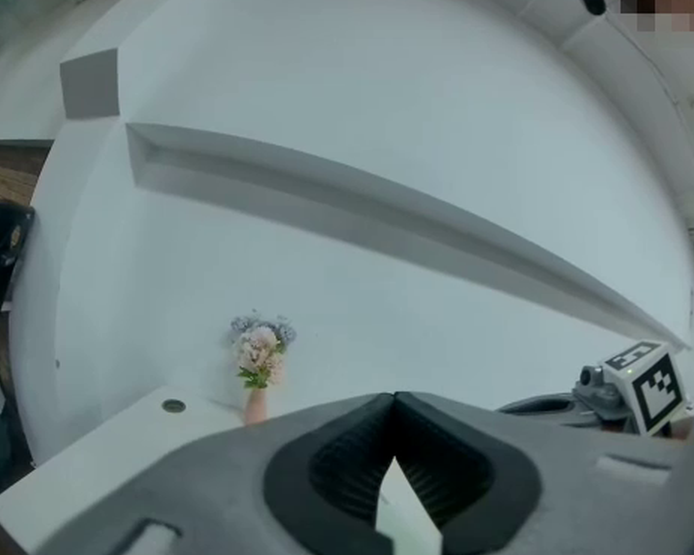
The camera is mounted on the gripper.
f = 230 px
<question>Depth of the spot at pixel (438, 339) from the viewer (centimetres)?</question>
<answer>68.7cm.</answer>
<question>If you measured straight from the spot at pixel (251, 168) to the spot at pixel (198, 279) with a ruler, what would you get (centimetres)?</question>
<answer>37.9cm.</answer>
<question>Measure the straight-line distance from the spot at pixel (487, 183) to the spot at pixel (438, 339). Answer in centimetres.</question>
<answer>51.9cm.</answer>
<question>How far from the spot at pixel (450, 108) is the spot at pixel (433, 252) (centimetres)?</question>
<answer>47.2cm.</answer>
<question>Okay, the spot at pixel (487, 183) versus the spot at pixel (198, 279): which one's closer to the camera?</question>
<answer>The spot at pixel (487, 183).</answer>
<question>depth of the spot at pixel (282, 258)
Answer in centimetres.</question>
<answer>68.1cm.</answer>
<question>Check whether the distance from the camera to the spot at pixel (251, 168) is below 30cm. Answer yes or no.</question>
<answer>No.</answer>
